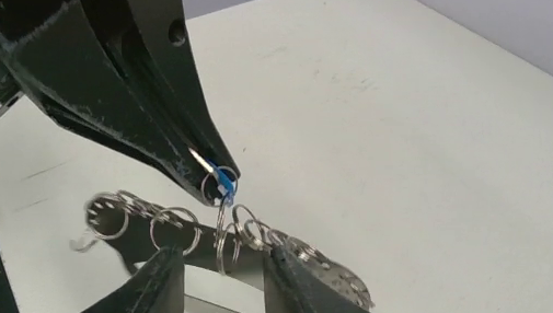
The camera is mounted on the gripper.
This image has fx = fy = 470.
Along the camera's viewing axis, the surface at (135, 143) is 15.6cm out.
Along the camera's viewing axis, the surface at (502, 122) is 59.7cm out.
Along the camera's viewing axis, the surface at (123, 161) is 50.9cm out.
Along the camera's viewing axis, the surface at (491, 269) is 43.9cm out.
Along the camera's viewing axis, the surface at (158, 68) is 14.7cm out.
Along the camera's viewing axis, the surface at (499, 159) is 54.9cm out.
